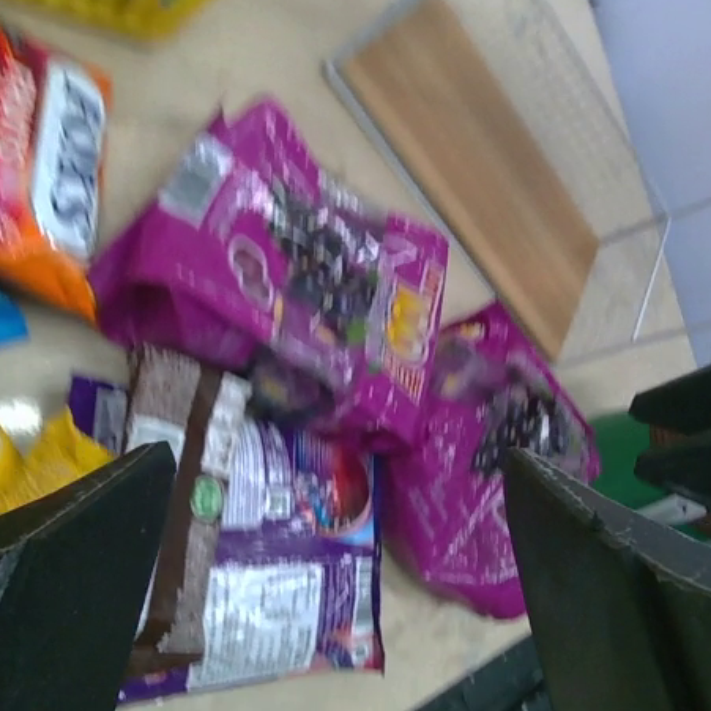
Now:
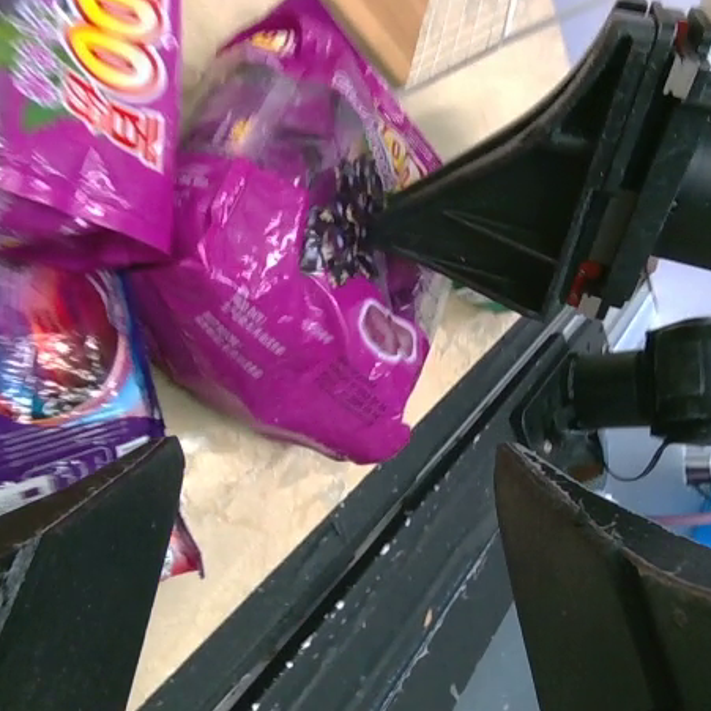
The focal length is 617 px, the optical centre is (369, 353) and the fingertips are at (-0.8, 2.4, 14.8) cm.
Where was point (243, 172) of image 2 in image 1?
[448, 406]
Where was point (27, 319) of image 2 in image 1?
[330, 472]
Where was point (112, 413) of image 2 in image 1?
[358, 540]
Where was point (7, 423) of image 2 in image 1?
[310, 527]
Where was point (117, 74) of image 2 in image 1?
[404, 350]
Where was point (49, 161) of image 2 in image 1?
[372, 392]
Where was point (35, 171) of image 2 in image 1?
[366, 395]
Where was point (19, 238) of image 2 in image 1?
[339, 428]
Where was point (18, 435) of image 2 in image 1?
[313, 536]
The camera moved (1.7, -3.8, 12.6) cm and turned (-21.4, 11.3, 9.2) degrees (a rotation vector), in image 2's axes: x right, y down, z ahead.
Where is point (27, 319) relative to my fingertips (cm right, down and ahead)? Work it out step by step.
In image 1: (330, 472)
Lens distortion: small
Without the rotation = (330, 472) rotated by (21.4, -11.3, -9.2) degrees = (205, 254)
Shift in x = 205 - 27 = 178 px
Pixels from centre = 205 - 369 = -164 px
Depth = (focal length * move right - pixels from centre * move ahead) / shift = (617 * 1.7 - (-164) * 12.6) / 178 = (1048.9 - (-2066.4)) / 178 = 3115.3 / 178 = 17.5 cm
Right of the camera = (x - centre x) * depth / focal length = (27 - 369) * 17.5 / 617 = -9.7 cm
Down from the camera = (y - centre y) * depth / focal length = (319 - 353) * 17.5 / 617 = -1.0 cm
From the fingertips = (right, down, depth) - fingertips = (-9.7, -1.0, 17.5) - (-0.8, 2.4, 14.8) = (-8.9, -3.4, 2.7) cm
Between the fingers? no
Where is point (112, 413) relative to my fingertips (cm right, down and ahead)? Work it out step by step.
In image 1: (358, 540)
Lens distortion: small
Without the rotation = (358, 540) rotated by (21.4, -11.3, -9.2) degrees = (248, 315)
Shift in x = 248 - 112 = 136 px
Pixels from centre = 248 - 369 = -121 px
Depth = (focal length * move right - pixels from centre * move ahead) / shift = (617 * 1.7 - (-121) * 12.6) / 136 = (1048.9 - (-1524.6)) / 136 = 2573.5 / 136 = 18.9 cm
Right of the camera = (x - centre x) * depth / focal length = (112 - 369) * 18.9 / 617 = -7.9 cm
Down from the camera = (y - centre y) * depth / focal length = (413 - 353) * 18.9 / 617 = 1.8 cm
From the fingertips = (right, down, depth) - fingertips = (-7.9, 1.8, 18.9) - (-0.8, 2.4, 14.8) = (-7.1, -0.6, 4.1) cm
Between the fingers? no
